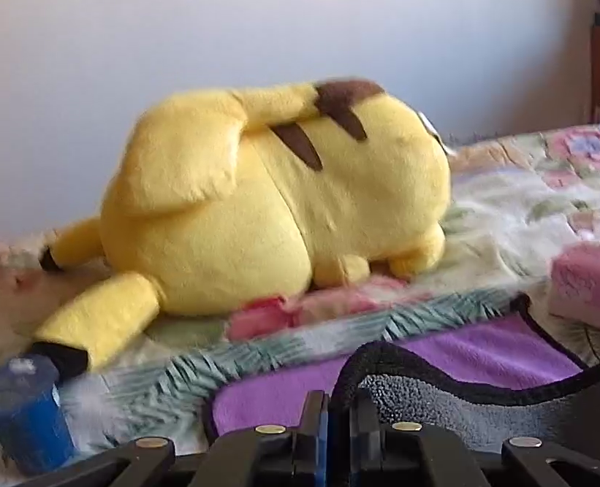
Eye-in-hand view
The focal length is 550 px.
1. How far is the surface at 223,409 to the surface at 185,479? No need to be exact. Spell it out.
Thirty-one centimetres.
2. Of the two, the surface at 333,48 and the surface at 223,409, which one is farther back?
The surface at 333,48.
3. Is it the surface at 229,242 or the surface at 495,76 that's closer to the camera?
The surface at 229,242.
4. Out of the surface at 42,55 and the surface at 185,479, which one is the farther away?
The surface at 42,55.
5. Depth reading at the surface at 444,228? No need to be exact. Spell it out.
Seventy centimetres.
